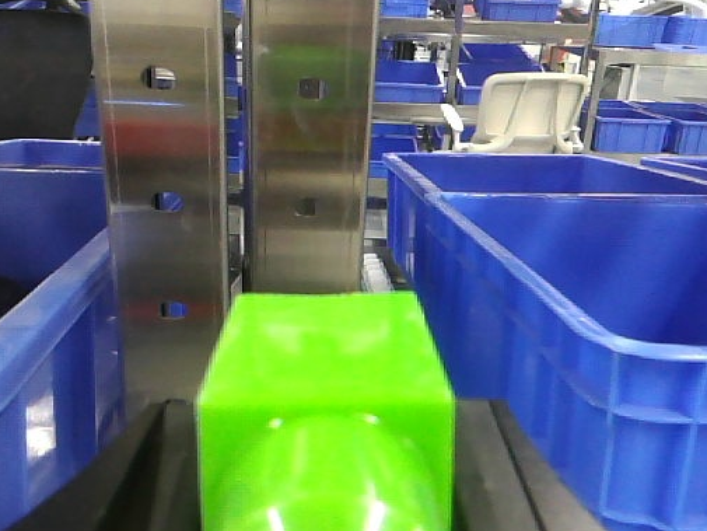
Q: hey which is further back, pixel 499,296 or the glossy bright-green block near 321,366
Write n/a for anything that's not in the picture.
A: Pixel 499,296
